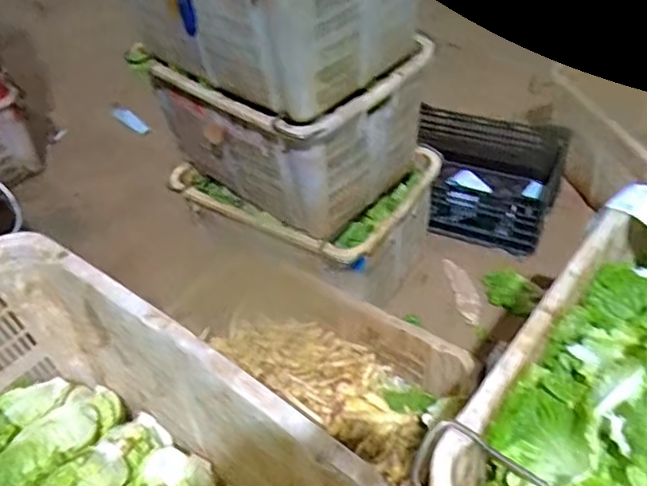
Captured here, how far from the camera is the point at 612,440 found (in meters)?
0.672

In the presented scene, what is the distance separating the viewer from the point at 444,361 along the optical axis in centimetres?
124.1

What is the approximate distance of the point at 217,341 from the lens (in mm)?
1453

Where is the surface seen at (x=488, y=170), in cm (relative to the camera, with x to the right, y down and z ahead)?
(58.0, -25.6, 210.6)

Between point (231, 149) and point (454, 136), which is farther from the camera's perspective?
point (454, 136)

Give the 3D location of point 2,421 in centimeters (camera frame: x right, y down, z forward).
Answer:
(-44.9, 25.0, 83.8)

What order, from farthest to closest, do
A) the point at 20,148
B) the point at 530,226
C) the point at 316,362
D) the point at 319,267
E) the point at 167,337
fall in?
1. the point at 20,148
2. the point at 530,226
3. the point at 319,267
4. the point at 316,362
5. the point at 167,337

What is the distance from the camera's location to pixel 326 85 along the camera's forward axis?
1.219 metres

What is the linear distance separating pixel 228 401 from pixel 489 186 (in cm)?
162.7

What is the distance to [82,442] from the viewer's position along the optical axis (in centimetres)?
83.6

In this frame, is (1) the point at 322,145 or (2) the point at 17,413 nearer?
(2) the point at 17,413

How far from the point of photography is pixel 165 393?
837 millimetres

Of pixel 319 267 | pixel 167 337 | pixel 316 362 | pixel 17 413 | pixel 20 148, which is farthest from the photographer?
pixel 20 148

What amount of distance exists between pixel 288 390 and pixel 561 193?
1.138 m

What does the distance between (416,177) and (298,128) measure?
536 millimetres

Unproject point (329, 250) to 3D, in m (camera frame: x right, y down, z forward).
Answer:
(0.013, 0.018, 1.443)

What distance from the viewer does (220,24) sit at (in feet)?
4.081

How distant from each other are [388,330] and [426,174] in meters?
0.537

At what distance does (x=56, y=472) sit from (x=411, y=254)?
4.038 feet

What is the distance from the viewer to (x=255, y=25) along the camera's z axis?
3.786ft

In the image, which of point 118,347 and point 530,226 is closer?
point 118,347

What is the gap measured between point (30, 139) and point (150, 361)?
77.11 inches

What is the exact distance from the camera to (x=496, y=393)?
74.1 centimetres
